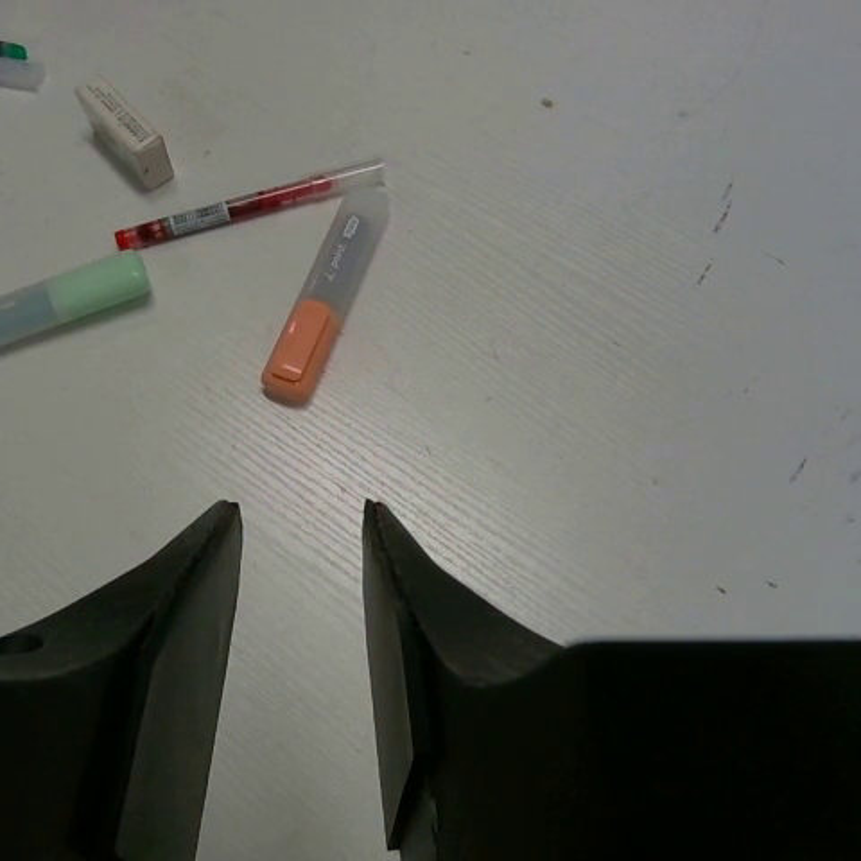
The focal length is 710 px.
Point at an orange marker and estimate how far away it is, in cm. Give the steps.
Position in the image: (332, 286)
Endpoints: (306, 284), (350, 303)
Apparent size = sqrt((350 - 306)^2 + (303 - 284)^2) = 48 px
Real size: about 2.3 cm
Depth = focal length * real size / apparent size = 710 * 2.3 / 48 = 34.0 cm
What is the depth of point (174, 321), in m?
0.34
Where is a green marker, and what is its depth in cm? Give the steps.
Position in the image: (108, 282)
Endpoints: (17, 292), (33, 335)
Apparent size = sqrt((33 - 17)^2 + (335 - 292)^2) = 46 px
Real size: about 2.2 cm
Depth = focal length * real size / apparent size = 710 * 2.2 / 46 = 34.0 cm
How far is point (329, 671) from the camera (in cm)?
28.6
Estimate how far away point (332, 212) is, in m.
0.36
